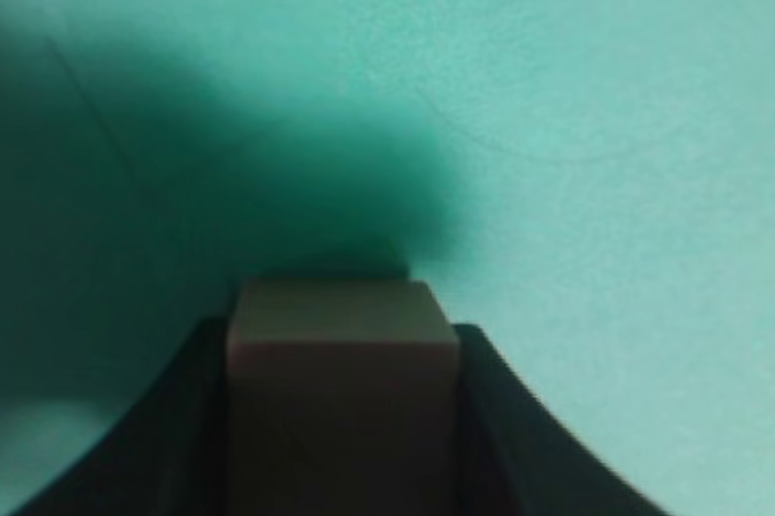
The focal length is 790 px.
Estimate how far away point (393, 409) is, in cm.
9.7
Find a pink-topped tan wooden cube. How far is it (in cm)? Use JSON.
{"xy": [342, 367], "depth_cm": 9.6}
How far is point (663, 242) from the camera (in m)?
0.126
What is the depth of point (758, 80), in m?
0.120
